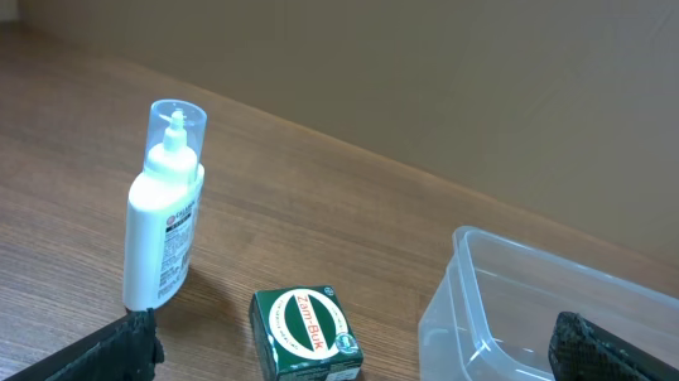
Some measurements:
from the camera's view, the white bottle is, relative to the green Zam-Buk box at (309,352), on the left.
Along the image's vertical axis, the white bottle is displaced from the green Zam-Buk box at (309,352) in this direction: up.
